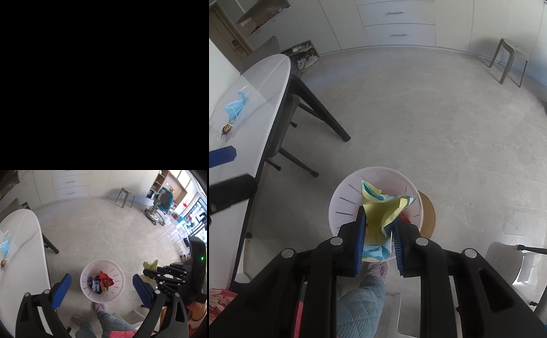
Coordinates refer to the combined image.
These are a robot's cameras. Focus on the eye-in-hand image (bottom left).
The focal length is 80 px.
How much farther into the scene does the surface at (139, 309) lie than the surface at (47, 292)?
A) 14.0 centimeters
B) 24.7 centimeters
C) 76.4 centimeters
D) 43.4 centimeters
C) 76.4 centimeters
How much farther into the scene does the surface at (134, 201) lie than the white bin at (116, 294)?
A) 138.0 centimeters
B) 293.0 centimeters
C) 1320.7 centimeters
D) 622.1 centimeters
A) 138.0 centimeters
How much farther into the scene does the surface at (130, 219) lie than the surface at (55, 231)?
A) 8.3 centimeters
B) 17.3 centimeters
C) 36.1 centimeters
C) 36.1 centimeters
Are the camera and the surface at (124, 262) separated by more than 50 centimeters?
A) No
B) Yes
B) Yes
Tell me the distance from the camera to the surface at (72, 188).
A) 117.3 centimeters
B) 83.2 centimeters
A) 117.3 centimeters
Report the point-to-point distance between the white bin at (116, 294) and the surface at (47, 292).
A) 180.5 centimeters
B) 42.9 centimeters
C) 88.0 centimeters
B) 42.9 centimeters
